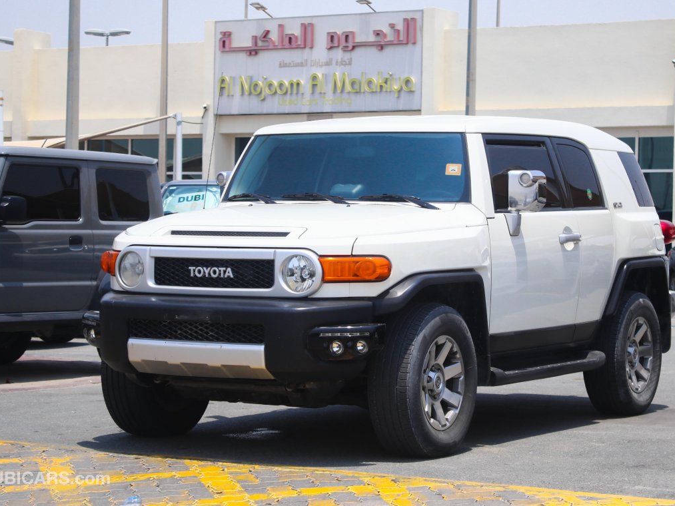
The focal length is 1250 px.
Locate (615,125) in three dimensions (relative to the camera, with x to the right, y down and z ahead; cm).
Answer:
(698, -321, 3136)

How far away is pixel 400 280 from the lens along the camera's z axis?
673 centimetres

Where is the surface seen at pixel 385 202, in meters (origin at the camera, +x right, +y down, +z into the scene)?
(0.29, -0.31, 7.51)

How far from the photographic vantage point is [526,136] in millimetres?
8317

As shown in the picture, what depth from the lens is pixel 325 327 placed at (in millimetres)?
6433

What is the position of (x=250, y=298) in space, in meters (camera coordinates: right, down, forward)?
(-0.46, 0.24, 6.58)

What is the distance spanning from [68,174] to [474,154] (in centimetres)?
493

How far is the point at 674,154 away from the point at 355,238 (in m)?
25.5

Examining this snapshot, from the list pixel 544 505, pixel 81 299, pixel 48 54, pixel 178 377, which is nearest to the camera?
pixel 544 505

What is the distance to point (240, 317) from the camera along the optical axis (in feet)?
21.3

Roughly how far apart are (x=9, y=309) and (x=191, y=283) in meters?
4.53

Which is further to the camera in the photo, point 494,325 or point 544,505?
point 494,325

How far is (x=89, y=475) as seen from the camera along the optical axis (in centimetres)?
649

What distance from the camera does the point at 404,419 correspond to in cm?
669

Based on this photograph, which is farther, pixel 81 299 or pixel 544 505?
pixel 81 299

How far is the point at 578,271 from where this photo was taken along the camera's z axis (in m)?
8.36

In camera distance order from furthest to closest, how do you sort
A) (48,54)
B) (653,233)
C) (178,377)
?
(48,54) > (653,233) > (178,377)

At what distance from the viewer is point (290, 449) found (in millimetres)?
7450

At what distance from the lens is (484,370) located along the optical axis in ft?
24.6

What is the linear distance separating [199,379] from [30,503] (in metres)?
1.37

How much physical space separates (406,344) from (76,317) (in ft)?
17.5

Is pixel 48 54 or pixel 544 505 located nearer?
pixel 544 505

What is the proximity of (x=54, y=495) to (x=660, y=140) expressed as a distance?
2734cm
